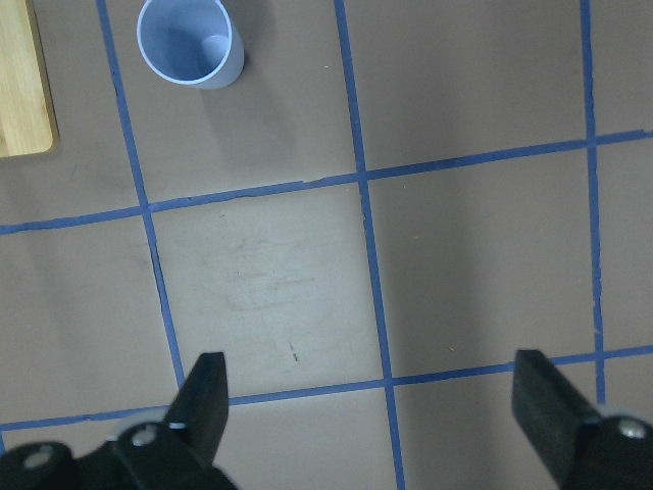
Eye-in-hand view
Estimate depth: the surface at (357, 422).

0.562 m

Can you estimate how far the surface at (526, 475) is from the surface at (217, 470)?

0.599 m

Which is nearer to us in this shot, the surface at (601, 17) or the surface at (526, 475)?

the surface at (601, 17)

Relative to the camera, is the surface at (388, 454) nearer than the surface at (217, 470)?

no

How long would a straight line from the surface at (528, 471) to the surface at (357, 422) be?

0.213 m

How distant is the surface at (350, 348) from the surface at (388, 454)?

0.142 m

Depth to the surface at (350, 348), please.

0.544 m

